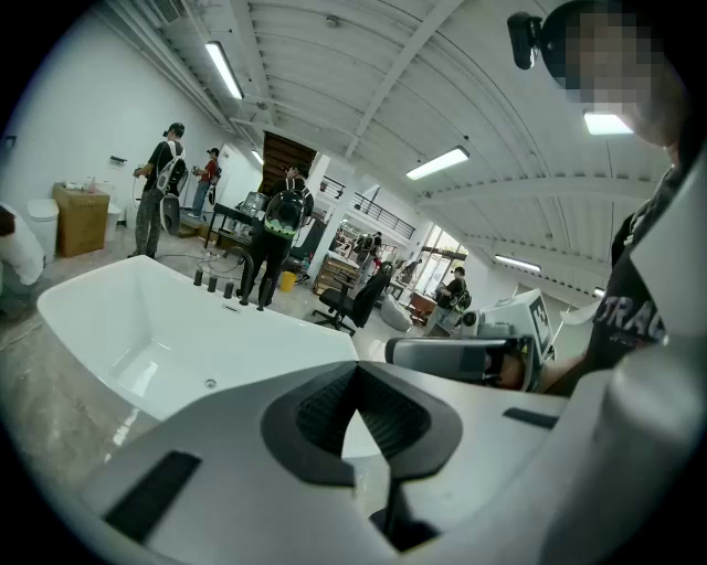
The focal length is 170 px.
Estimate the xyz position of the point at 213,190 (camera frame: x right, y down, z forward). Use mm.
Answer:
(-2711, -1691, 2278)

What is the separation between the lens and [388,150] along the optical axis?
2.113m

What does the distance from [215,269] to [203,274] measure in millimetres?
224

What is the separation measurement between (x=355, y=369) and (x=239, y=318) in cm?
80.8

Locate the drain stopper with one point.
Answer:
[210,383]

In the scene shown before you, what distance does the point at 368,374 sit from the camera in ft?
0.305

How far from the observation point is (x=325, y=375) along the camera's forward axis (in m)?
0.085

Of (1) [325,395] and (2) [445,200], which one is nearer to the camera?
(1) [325,395]

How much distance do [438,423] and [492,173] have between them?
2487mm

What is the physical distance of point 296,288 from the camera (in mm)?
2613

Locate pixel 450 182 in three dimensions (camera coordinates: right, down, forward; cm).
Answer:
(136.7, -151.0, 215.4)

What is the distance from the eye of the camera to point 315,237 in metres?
3.180

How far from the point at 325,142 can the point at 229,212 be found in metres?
1.957

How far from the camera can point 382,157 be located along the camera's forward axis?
234.7 cm

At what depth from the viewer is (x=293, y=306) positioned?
208.0cm

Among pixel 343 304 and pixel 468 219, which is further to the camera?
pixel 468 219

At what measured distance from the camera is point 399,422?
0.068 m

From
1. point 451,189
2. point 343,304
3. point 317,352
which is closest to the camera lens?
point 317,352
